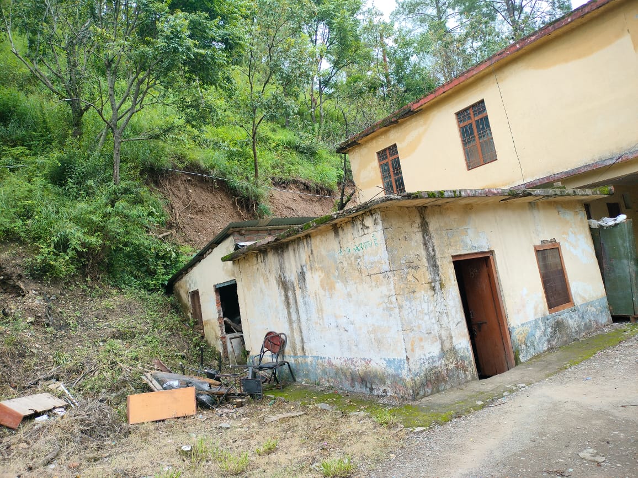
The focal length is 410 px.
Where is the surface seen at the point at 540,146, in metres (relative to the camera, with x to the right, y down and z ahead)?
(5.45, -2.27, 10.17)

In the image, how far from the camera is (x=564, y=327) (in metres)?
7.50

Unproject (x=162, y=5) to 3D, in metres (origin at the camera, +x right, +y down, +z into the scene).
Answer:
(-4.17, -6.22, 11.03)

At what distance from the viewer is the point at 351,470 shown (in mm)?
3879

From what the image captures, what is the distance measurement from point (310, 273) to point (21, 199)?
325 inches

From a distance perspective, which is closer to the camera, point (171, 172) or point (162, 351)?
point (162, 351)

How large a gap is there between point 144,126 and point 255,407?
12.7m

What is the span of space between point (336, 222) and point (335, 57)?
734 inches

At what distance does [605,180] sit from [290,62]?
38.0ft

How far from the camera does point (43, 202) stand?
10.5 metres

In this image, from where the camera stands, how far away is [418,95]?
75.0 ft

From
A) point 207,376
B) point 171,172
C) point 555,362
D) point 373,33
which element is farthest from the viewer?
point 373,33

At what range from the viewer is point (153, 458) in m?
4.67

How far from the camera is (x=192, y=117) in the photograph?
42.4 ft

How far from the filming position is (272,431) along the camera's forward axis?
533 cm

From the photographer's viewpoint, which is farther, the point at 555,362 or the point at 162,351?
the point at 162,351

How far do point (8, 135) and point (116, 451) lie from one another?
1246 centimetres

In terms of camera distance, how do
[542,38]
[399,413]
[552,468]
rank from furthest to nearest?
[542,38] > [399,413] > [552,468]

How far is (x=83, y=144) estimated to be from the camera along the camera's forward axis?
44.0 feet

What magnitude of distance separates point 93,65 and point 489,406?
48.6 feet

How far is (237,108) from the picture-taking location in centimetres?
1546

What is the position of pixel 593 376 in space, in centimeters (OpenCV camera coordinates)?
(360, 181, 544)

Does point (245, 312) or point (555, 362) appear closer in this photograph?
point (555, 362)
